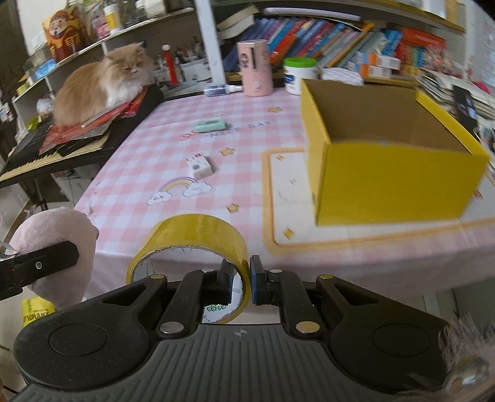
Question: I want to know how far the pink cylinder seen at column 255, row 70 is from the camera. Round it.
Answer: Roughly 54 centimeters

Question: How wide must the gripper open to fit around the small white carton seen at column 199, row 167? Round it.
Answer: Roughly 3 centimeters

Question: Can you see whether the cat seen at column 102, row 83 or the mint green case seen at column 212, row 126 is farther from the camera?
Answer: The cat

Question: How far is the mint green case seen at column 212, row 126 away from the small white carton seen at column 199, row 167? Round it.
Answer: Roughly 15 centimeters

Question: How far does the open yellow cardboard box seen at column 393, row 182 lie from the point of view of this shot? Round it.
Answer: Roughly 21 centimeters

